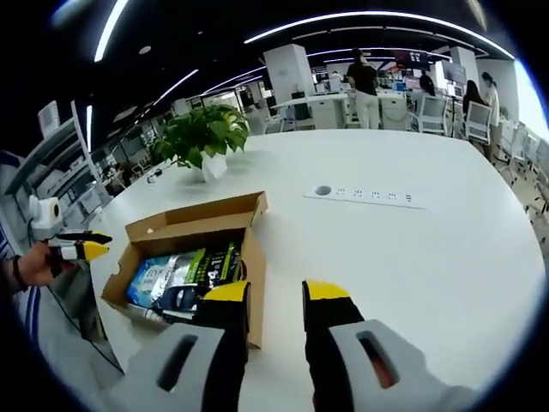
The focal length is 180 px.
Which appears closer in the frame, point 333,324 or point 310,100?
point 333,324

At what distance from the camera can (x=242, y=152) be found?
2.867ft

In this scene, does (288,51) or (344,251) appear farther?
(288,51)

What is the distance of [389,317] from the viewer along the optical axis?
0.16 m

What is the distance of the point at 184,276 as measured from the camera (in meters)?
0.22

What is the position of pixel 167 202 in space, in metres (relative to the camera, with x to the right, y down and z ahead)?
(-0.432, -0.003, 0.636)

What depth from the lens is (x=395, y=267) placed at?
0.22 m

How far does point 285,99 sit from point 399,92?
3.27 meters

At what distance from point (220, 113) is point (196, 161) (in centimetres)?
19.5

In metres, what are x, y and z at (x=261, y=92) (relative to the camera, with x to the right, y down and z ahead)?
(-0.450, -3.581, 5.066)

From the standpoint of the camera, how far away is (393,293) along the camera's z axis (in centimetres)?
18.9

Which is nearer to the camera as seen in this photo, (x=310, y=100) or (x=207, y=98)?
(x=310, y=100)

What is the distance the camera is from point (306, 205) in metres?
0.40

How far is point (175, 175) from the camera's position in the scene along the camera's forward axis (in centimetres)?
91.5

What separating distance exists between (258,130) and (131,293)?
13.873ft

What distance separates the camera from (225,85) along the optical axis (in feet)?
16.70

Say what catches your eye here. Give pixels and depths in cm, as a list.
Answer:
- table [412, 257]: 21.9 cm
- box [249, 266]: 21.1 cm
- socket strip [369, 196]: 36.8 cm

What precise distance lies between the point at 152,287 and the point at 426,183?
64.5 cm
